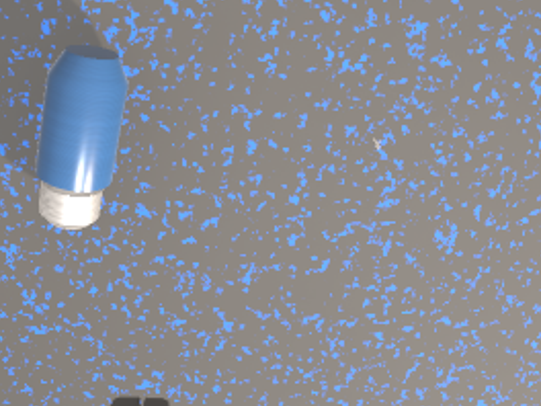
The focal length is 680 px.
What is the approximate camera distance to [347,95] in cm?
18.7

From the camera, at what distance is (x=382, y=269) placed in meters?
0.211

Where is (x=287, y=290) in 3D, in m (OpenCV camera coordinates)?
(0.006, 0.027, 0.212)

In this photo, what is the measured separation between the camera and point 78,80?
0.523ft

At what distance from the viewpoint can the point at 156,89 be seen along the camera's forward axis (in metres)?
0.183

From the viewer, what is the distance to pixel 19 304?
20.9cm

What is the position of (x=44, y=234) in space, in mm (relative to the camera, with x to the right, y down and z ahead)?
(-69, 10, 199)

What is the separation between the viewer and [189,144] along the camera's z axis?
0.623ft

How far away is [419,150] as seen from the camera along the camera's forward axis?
195mm

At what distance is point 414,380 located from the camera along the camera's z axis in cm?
23.1

